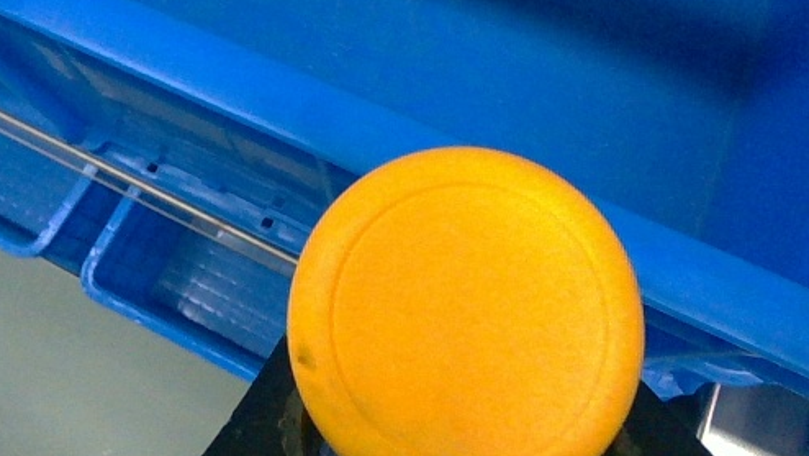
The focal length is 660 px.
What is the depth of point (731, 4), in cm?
32.6
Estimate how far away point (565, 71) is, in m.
0.315
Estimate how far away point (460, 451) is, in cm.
6.4
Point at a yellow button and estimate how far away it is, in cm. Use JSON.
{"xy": [467, 317], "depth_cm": 6.7}
